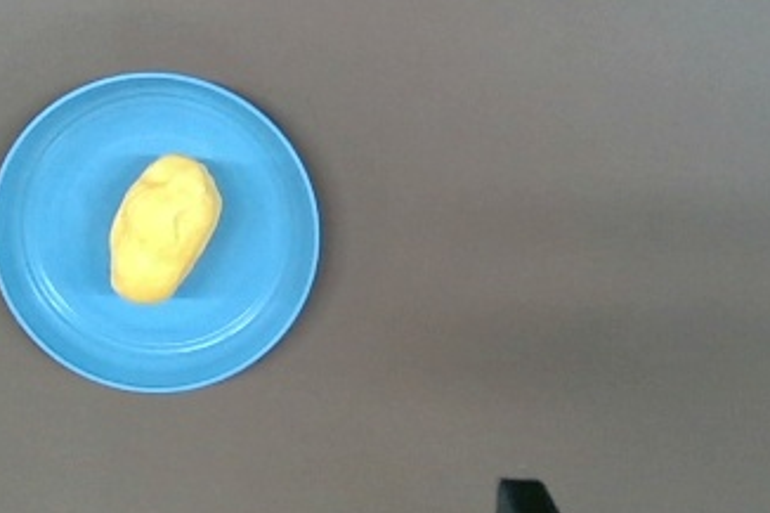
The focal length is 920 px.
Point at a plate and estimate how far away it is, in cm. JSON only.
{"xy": [72, 164], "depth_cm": 56.2}
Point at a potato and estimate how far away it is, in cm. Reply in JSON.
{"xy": [173, 209], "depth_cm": 51.2}
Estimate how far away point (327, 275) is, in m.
0.582
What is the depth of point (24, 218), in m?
0.563
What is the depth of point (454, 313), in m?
0.588
